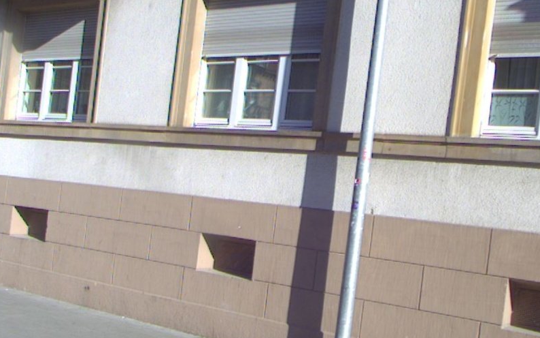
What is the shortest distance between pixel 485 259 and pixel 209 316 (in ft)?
10.8

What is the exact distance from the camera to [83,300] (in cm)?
893

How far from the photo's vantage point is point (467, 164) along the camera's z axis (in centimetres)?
629

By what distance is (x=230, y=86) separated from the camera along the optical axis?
8.74m

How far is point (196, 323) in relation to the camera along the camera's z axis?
25.6 feet

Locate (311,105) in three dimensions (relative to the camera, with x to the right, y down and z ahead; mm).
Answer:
(487, -710, 7995)

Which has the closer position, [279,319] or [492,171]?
[492,171]

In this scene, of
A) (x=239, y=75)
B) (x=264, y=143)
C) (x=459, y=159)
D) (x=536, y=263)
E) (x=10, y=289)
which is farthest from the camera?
(x=10, y=289)

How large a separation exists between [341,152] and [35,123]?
5.04m

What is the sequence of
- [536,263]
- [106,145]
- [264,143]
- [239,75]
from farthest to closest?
[106,145] > [239,75] > [264,143] > [536,263]

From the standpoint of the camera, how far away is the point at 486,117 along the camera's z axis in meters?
6.52

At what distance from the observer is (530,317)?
6057 millimetres

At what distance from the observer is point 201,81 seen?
855 centimetres

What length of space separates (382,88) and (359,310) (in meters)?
2.17

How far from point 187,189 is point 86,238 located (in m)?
1.83

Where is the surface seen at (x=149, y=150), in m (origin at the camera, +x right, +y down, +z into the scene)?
(-1.53, -0.21, 8.65)

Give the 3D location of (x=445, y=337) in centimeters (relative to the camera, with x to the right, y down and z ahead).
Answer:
(166, 153, 617)

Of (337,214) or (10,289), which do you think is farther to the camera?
(10,289)

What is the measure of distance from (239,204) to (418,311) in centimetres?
242

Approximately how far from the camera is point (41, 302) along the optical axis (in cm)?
900

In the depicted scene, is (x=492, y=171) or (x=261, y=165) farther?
(x=261, y=165)

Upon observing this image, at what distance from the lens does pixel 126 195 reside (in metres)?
8.73

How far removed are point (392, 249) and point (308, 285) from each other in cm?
102
